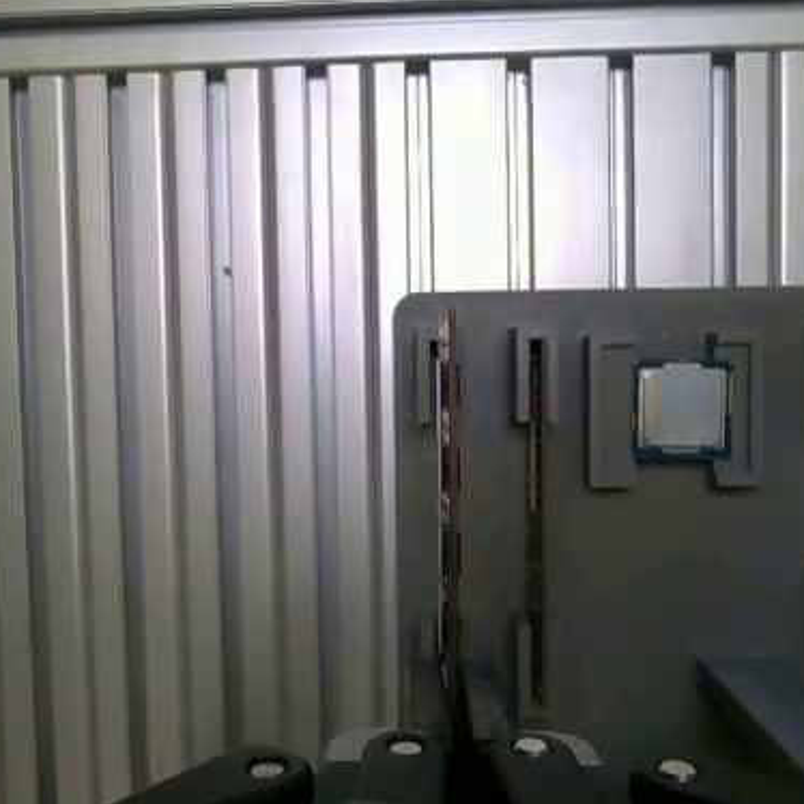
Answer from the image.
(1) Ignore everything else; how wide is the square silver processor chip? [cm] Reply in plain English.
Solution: Around 3.3 cm, I'd say.
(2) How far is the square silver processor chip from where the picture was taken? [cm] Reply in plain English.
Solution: I'd estimate 31.2 cm.
